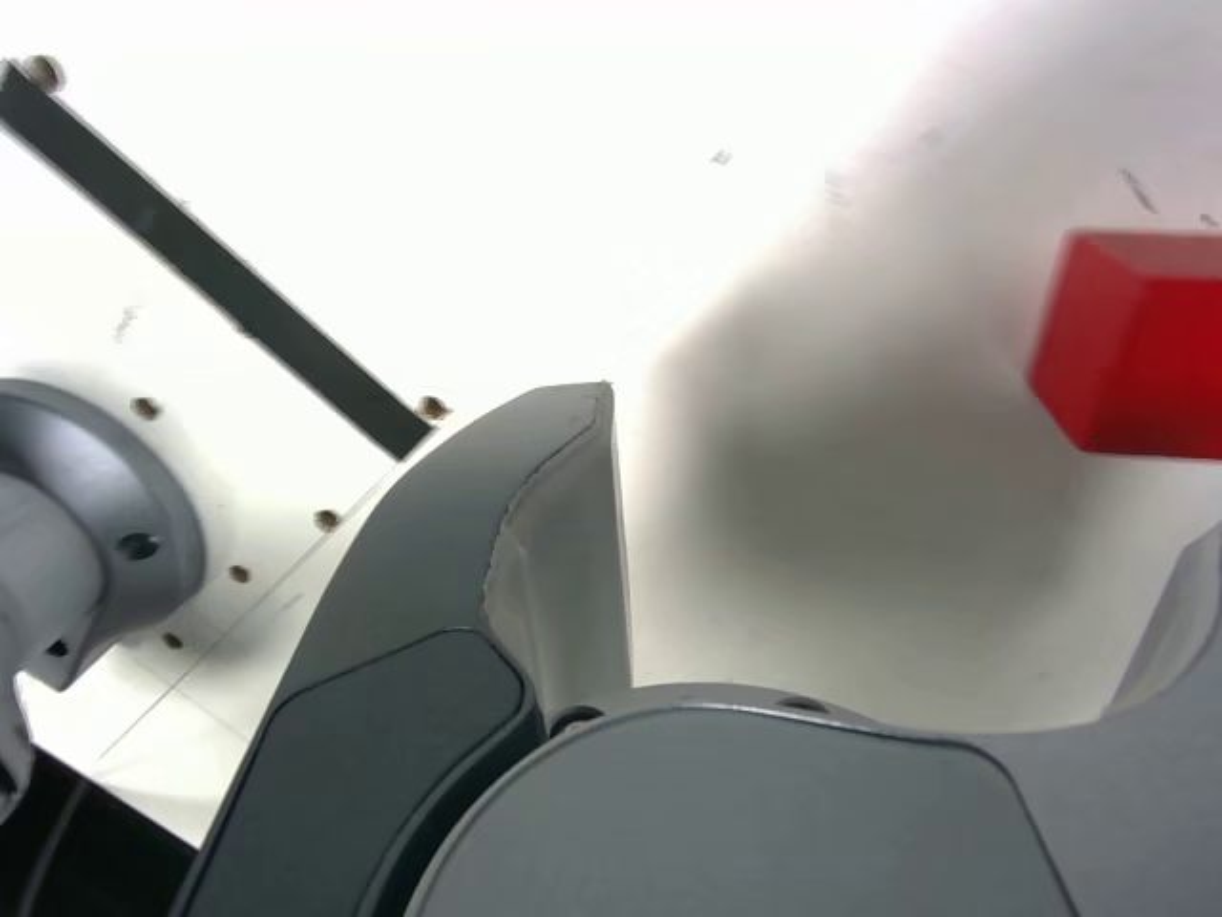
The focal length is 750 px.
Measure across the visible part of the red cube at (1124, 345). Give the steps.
Actual size: about 5.1 cm
Edge pixels: (1124, 232), (1124, 455)
Apparent size = 455 - 232 = 223 px
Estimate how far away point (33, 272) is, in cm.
23.1
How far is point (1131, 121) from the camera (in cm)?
16.3
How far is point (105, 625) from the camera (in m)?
0.274
